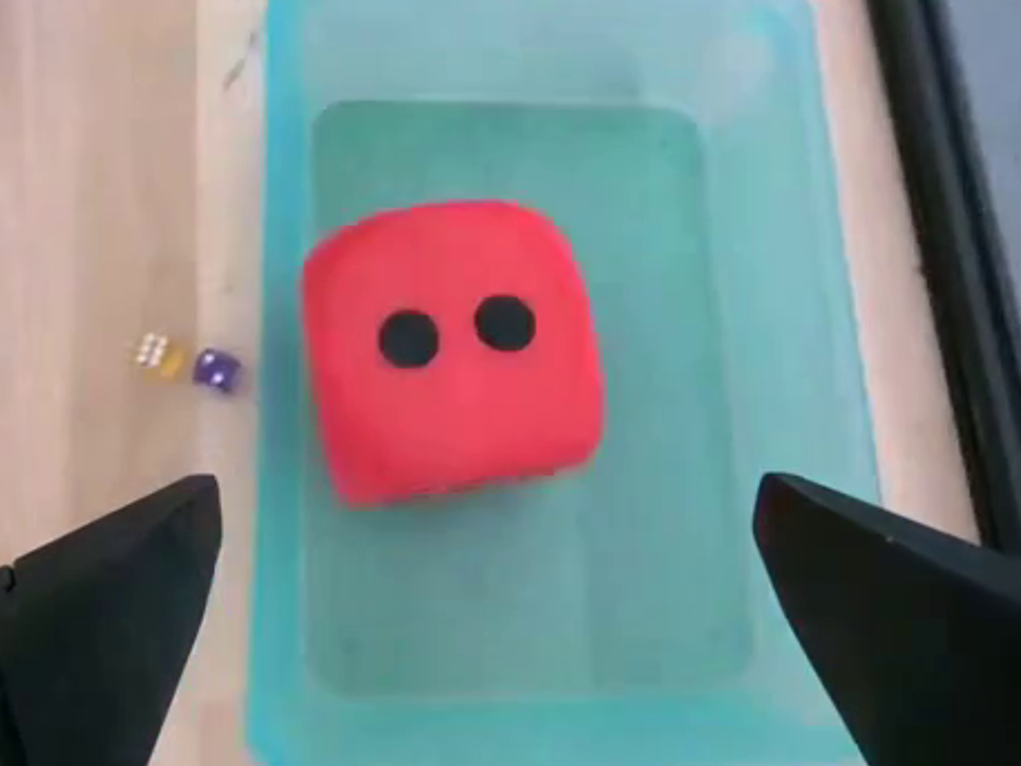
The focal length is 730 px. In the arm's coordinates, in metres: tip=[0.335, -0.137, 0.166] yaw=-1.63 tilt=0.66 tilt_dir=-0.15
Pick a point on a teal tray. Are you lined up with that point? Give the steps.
Teal tray: at (769, 311)
Going straight down, the gripper lands at: (409, 562)
Error right in the picture: about 0.148 m
Error up in the picture: about 0.100 m
Picture right, in the arm's axes = (cos(yaw), sin(yaw)) = (cos(-1.63), sin(-1.63)) = (-0.059, -0.998)
Picture up, in the arm's axes = (-sin(yaw), cos(yaw)) = (0.998, -0.059)
Move = error right * picture right + error up * picture up = 0.148 * (-0.059, -0.998) + 0.100 * (0.998, -0.059) = (0.091, -0.154) m
Target = tip + move = (0.335, -0.137) + (0.091, -0.154) = (0.426, -0.291) m
Distance to move = sqrt(0.091^2 + (-0.154)^2) = 0.179 m
Lined up (within 0.02 m)? 0.179 >= 0.02, so no
